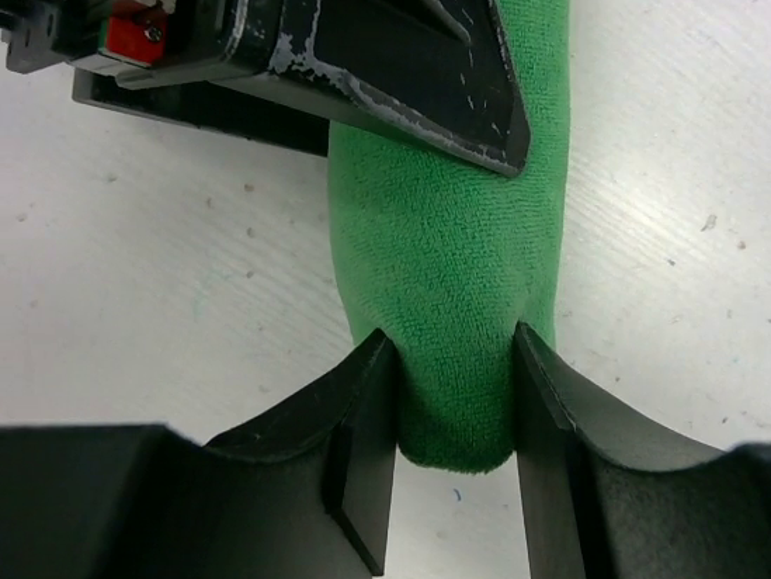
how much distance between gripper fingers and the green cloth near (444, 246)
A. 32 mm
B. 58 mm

A. 32 mm

